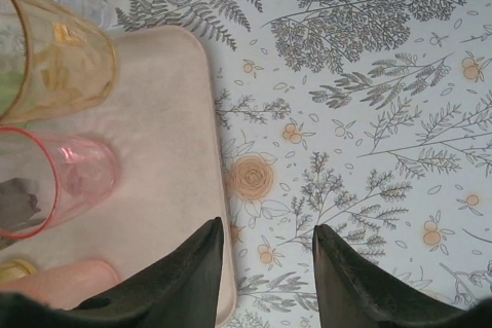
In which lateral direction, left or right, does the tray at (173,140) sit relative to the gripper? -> Left.
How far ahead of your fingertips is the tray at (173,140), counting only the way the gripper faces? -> 177 mm.
